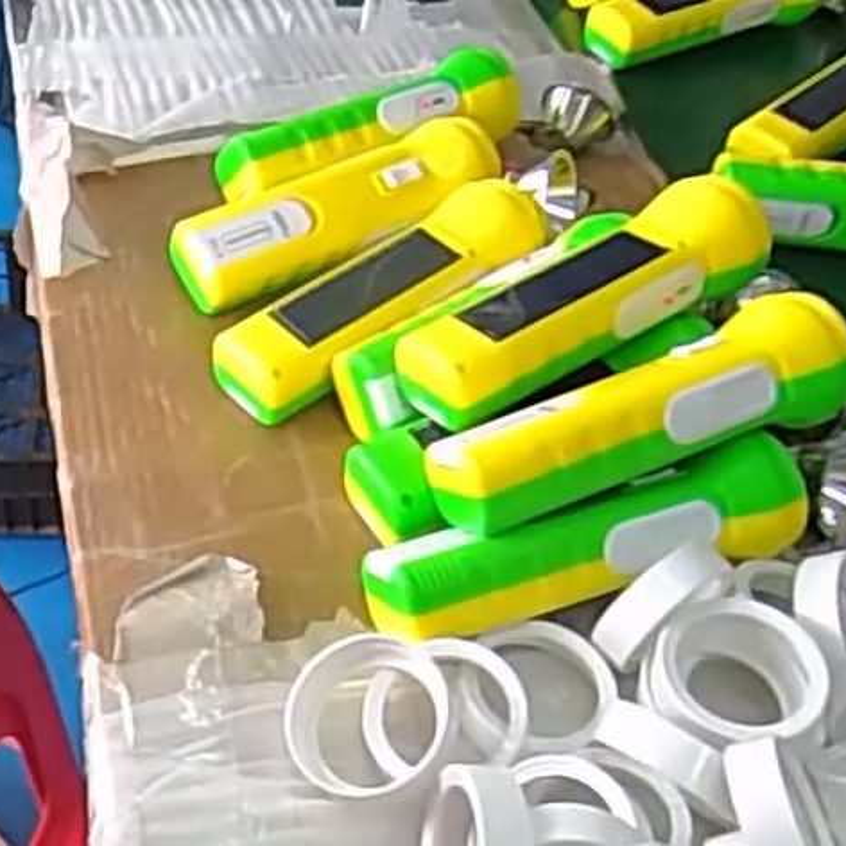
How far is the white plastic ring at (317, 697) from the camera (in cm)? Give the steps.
Edges: (283, 715), (450, 715)
True size ≈ 5.3 cm
Apparent size = 450 - 283 = 167 px
Focal length ≈ 1240 px
Depth = focal length · true size / apparent size = 1240 · 5.3 / 167 = 39.4 cm
